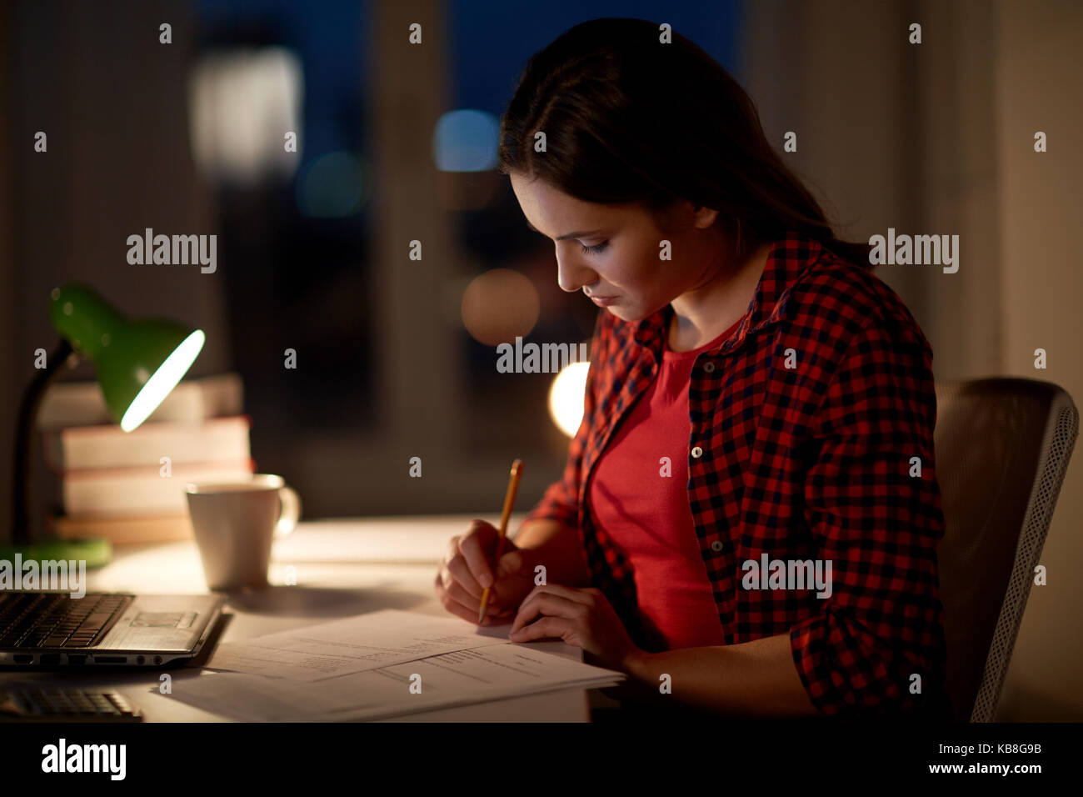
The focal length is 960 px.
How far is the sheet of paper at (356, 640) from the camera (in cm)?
93.1
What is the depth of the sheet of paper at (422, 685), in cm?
78.6
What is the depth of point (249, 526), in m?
1.21
